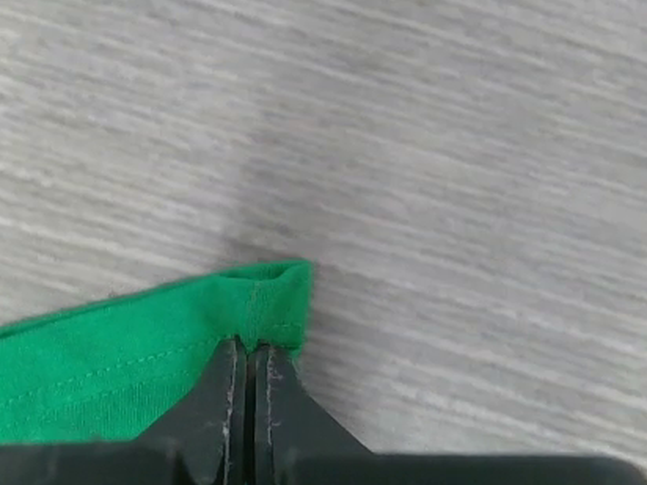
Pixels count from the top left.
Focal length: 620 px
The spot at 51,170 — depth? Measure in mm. Depth: 147mm.
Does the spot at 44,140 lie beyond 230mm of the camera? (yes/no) No
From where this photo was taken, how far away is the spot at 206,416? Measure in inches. 3.7in or so.
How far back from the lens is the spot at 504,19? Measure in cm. It's about 15.4cm away.
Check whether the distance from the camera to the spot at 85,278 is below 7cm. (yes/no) No
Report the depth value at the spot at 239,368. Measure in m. Close to 0.127m.
